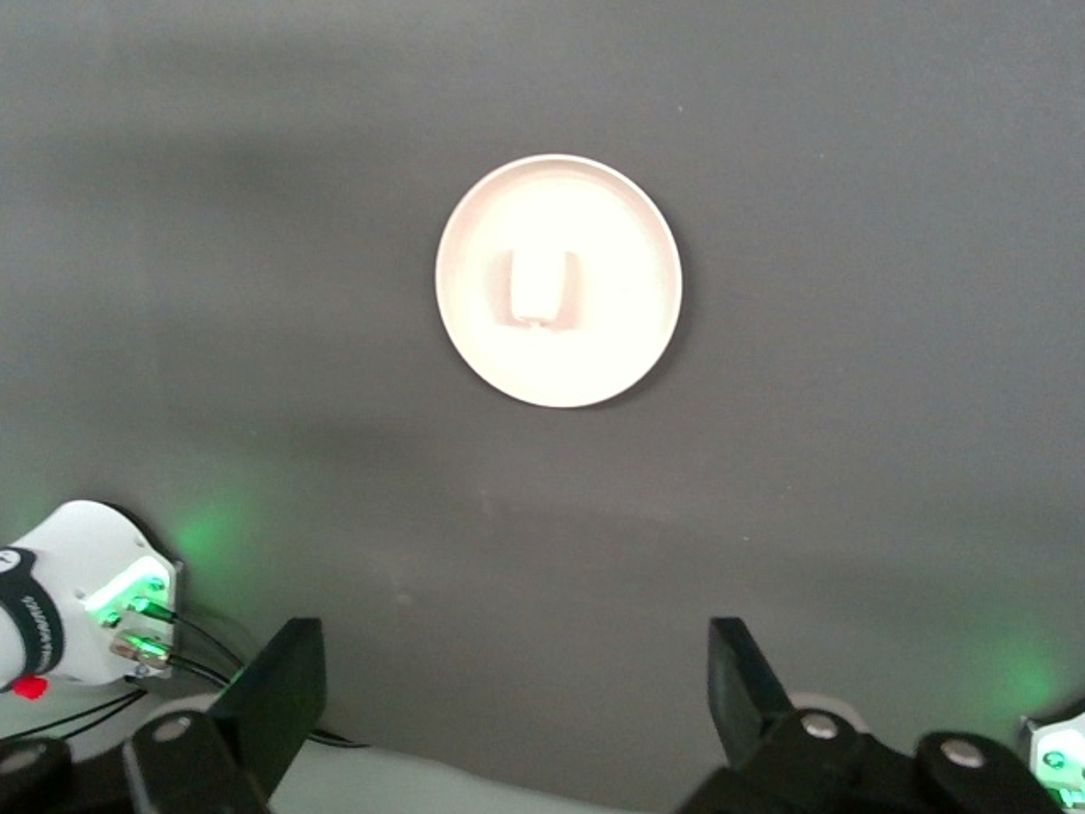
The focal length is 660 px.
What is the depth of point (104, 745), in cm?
75.9
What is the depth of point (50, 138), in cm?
58.9
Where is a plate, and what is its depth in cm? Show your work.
Position in the image: (628, 287)
Edges: (469, 192), (648, 371)
Span in pixels = sqrt((648 - 469)^2 + (371 - 192)^2) = 253 px
True span: about 19.8 cm
Distance from the camera = focal length * true span / span in pixels = 660 * 19.8 / 253 = 51.7 cm
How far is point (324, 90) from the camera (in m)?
0.53
